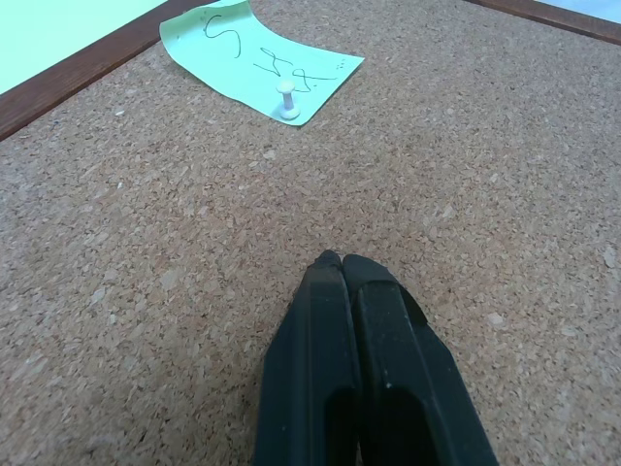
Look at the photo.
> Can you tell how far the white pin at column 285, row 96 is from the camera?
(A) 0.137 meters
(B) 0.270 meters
A
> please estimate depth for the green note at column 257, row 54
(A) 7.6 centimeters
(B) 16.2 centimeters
B
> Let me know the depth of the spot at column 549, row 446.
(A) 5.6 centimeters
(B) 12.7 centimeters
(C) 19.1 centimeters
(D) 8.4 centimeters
D
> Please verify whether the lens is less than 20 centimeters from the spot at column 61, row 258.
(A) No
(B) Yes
B
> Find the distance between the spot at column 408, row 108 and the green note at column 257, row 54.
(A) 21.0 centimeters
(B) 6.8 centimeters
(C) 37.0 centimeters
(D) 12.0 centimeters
B
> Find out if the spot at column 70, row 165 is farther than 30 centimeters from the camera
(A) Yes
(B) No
B
